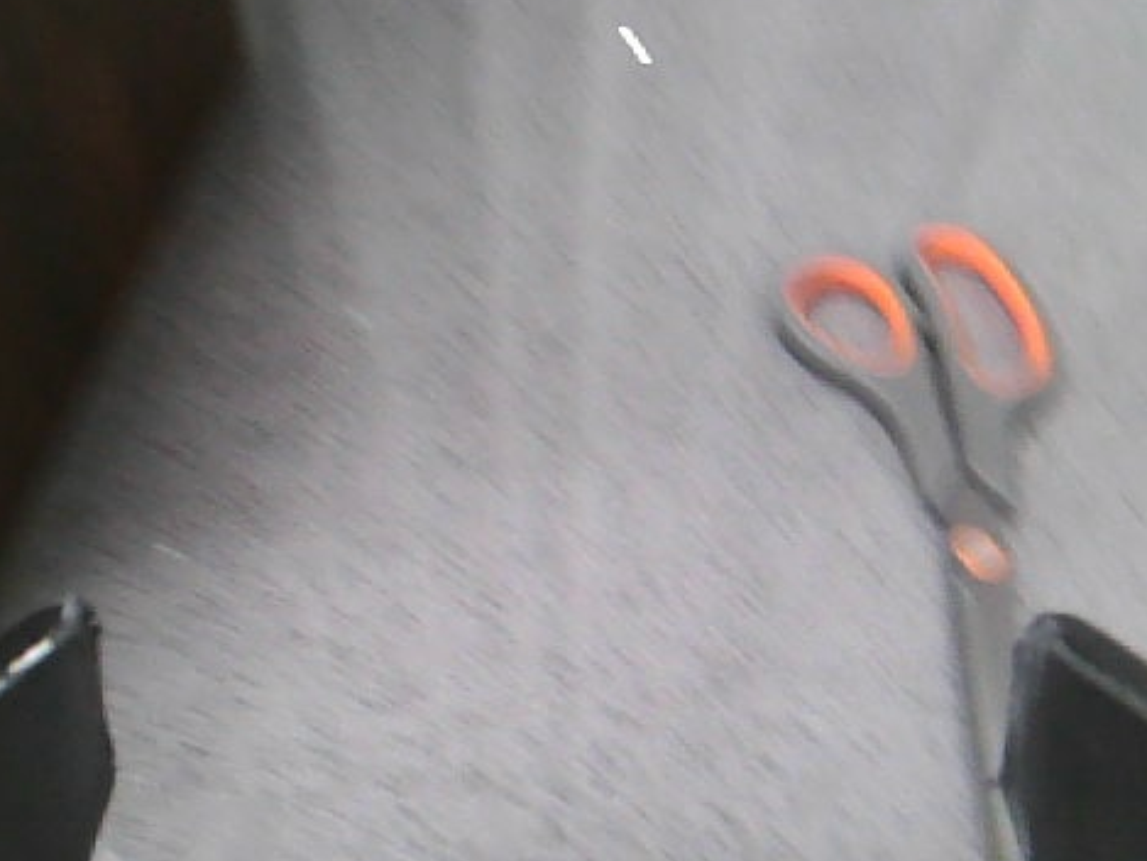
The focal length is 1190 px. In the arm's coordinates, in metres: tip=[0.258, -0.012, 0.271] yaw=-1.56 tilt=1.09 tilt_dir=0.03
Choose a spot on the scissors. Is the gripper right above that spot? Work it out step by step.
Scissors: at (950, 409)
Spot straight below the gripper: below the picture
Offset right in the picture ≈ 0.097 m
Offset up in the picture ≈ 0.154 m
Picture right, in the arm's axes = (cos(yaw), sin(yaw)) = (cos(-1.56), sin(-1.56)) = (0.011, -1.000)
Picture up, in the arm's axes = (-sin(yaw), cos(yaw)) = (1.000, 0.011)
Move = offset right · picture right + offset up · picture up = 0.097 · (0.011, -1.000) + 0.154 · (1.000, 0.011) = (0.155, -0.095) m
Target = tip + move = (0.258, -0.012) + (0.155, -0.095) = (0.413, -0.107) m
Distance to move = √(0.155² + (-0.095)²) = 0.182 m
Lined up (within 0.02 m)? 0.182 ≥ 0.02, so no
